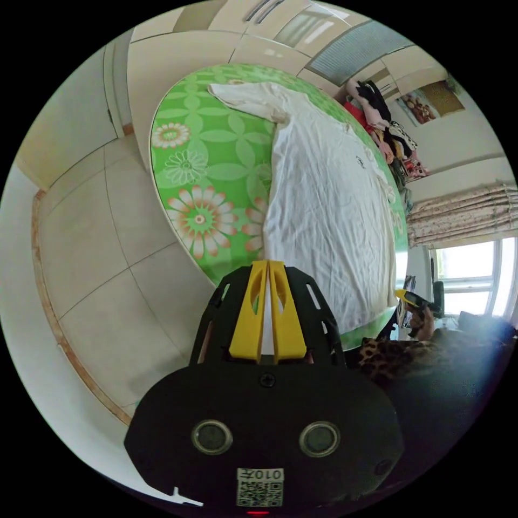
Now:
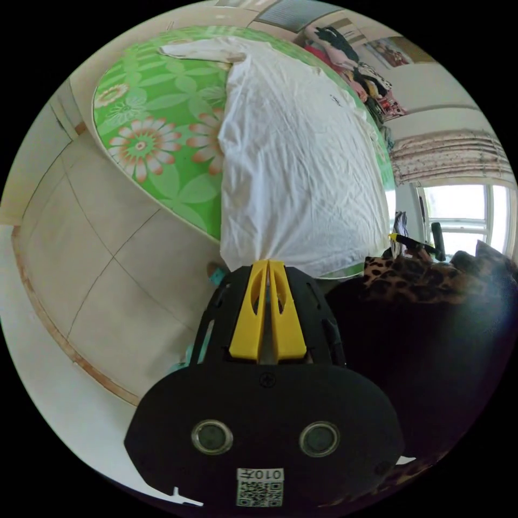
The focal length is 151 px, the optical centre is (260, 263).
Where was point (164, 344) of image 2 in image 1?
[154, 362]
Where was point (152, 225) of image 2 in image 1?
[173, 250]
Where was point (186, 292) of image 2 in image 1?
[189, 321]
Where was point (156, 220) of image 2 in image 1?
[178, 246]
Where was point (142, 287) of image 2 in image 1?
[148, 304]
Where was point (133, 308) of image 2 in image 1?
[133, 320]
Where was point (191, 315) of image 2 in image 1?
[188, 344]
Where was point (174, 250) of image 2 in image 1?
[188, 279]
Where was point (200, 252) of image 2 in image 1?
[212, 287]
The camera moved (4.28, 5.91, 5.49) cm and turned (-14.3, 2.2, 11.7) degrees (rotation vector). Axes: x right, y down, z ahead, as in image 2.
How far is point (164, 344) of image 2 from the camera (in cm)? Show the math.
In image 1: (154, 362)
Lens distortion: too large to triangulate
Depth ≈ 95.6 cm
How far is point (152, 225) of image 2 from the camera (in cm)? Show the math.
In image 1: (173, 250)
Lens distortion: too large to triangulate
Depth ≈ 85.7 cm
